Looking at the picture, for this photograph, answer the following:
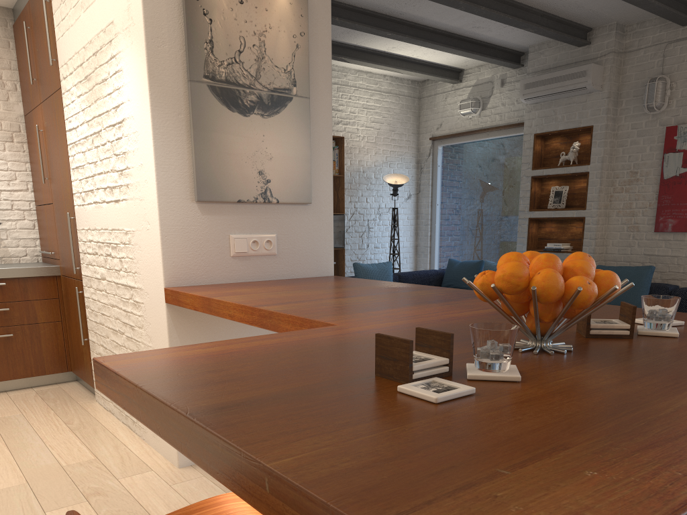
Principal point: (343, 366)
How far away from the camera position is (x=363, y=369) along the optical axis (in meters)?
1.17

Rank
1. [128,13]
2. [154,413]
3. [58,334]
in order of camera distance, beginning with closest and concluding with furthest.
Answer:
[154,413] < [128,13] < [58,334]

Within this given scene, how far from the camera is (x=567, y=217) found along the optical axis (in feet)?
20.3

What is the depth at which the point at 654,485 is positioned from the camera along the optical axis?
2.12 ft

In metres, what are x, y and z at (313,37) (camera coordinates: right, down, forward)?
(-0.15, -1.68, 2.99)

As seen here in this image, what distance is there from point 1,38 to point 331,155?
10.2ft

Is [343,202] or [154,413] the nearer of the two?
[154,413]

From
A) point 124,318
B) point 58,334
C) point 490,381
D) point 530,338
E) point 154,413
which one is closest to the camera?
point 154,413

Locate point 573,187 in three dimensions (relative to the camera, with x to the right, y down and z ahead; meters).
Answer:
(2.46, -1.91, 6.25)

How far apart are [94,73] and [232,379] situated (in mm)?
2779

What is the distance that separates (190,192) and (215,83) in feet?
1.68

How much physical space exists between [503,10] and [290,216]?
131 inches

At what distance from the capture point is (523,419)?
866 millimetres

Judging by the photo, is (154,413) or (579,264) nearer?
(154,413)

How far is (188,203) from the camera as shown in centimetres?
275

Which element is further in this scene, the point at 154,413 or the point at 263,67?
the point at 263,67

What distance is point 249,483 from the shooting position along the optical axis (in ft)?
2.46

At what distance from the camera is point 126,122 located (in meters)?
2.83

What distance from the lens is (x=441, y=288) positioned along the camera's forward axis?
104 inches

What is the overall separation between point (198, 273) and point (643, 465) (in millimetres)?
2465

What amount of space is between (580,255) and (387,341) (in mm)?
532

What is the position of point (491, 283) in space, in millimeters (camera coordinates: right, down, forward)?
(328, -184, 1297)

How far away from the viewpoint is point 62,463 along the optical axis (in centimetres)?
306
